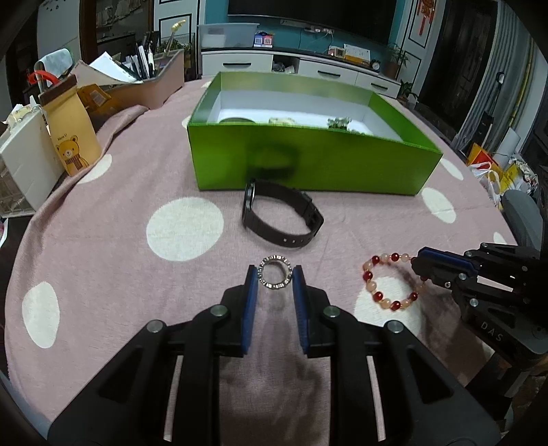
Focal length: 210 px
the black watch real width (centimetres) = 6.5
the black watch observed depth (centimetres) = 19.1
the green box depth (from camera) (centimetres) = 18.1
